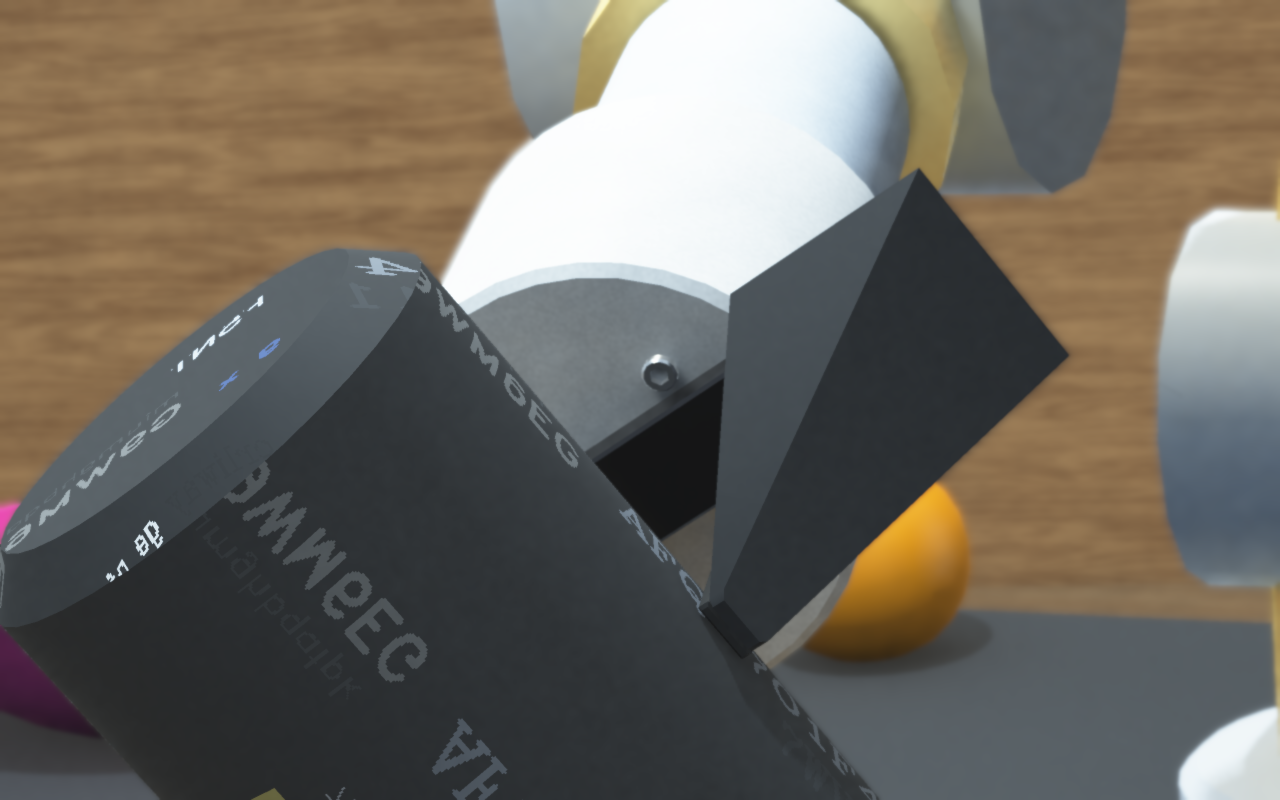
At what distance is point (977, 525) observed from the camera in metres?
4.394

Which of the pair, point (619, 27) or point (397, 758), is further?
point (619, 27)

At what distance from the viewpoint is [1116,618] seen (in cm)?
119.2

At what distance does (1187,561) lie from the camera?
0.920m

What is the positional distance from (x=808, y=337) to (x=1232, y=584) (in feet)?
1.391

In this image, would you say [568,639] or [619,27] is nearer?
[568,639]

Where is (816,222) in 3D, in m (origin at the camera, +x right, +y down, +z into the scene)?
(0.025, -0.025, 0.593)

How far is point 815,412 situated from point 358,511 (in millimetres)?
72

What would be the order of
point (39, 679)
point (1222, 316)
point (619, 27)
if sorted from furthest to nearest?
point (39, 679) → point (1222, 316) → point (619, 27)

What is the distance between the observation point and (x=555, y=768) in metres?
0.478

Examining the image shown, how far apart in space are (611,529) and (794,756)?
0.117 feet

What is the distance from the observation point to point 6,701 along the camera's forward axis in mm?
1129

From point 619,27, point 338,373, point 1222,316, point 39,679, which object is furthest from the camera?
point 39,679

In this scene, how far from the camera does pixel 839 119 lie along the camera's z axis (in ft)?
2.129

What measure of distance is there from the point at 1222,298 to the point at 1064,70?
170mm

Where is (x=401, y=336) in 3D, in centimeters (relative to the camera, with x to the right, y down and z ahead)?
(-2.7, -0.7, 47.7)

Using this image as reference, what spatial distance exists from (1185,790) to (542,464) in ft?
1.561

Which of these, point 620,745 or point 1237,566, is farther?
point 1237,566

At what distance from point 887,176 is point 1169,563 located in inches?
147.10

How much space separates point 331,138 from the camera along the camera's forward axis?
445.3cm

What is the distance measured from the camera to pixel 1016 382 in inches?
21.26

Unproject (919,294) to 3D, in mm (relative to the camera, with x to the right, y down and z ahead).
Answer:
(36, -13, 533)

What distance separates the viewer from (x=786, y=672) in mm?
1165
